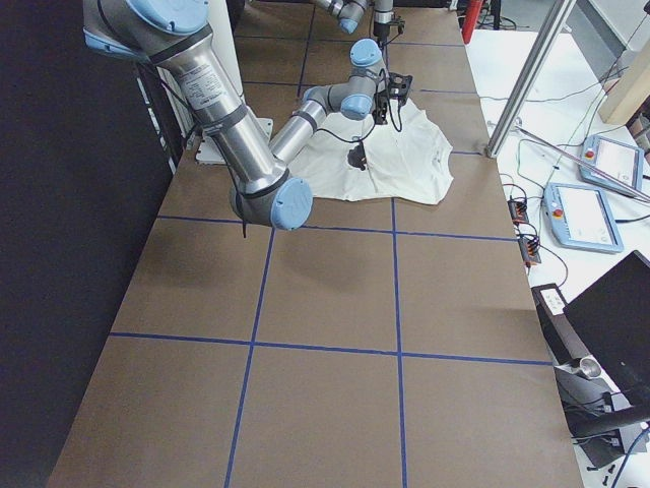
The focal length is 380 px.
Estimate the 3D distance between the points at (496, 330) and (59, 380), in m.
1.135
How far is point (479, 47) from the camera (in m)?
2.099
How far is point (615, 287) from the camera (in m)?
0.843
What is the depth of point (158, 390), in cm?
95.1
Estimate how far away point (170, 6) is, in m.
0.543
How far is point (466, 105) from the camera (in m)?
1.632
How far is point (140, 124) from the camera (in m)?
1.192
